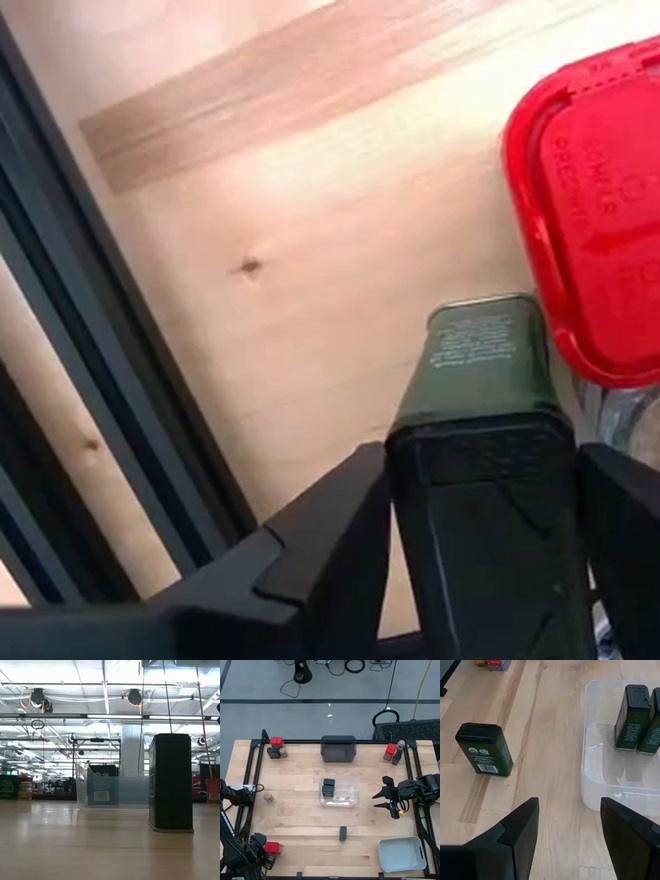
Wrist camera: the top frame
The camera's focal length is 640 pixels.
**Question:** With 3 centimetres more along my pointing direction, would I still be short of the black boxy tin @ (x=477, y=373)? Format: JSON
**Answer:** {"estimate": false}

